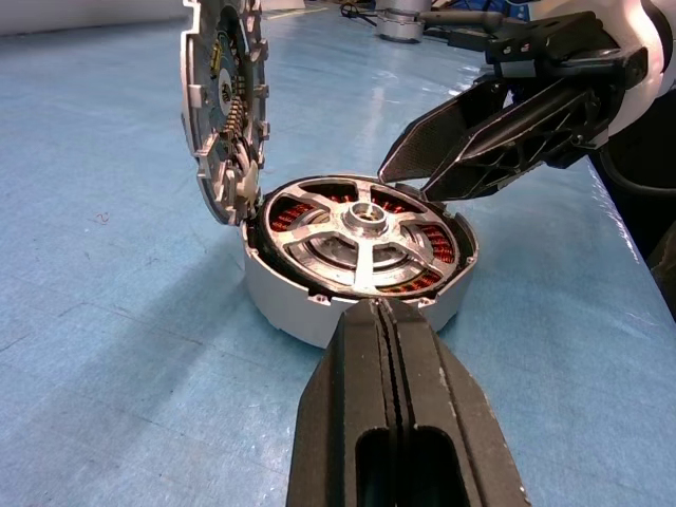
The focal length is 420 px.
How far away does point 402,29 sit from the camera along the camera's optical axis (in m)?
0.715

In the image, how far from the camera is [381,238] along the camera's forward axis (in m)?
0.159

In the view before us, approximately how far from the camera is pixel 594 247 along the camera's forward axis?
23.9 cm

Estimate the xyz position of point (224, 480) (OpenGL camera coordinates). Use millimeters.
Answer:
(-31, -60, -112)

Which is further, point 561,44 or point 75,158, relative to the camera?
point 75,158

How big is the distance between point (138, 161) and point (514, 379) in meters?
0.240

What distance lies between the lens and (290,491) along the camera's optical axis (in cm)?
5.5

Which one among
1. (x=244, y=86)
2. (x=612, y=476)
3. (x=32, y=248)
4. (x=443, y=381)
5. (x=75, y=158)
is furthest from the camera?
(x=75, y=158)

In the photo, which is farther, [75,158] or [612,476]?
[75,158]

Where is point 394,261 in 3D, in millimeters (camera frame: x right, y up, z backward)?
(20, -1, -154)

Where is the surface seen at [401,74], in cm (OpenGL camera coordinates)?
(8.1, 24.1, -53.7)

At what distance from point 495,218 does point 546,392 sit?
12.8cm

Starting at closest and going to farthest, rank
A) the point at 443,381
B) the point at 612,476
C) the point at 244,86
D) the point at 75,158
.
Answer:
the point at 443,381 → the point at 612,476 → the point at 244,86 → the point at 75,158

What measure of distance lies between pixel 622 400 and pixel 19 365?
0.206 meters

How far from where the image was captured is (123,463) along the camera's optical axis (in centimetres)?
11.2

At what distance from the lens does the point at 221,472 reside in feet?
0.373

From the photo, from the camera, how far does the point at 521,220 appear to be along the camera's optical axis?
25.5 cm

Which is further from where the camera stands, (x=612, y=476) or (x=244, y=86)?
(x=244, y=86)

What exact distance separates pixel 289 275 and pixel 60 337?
8.3 cm

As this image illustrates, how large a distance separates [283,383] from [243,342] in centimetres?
2.3

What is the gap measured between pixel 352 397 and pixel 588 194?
30.6cm

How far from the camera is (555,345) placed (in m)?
0.169

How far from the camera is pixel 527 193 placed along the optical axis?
289 millimetres
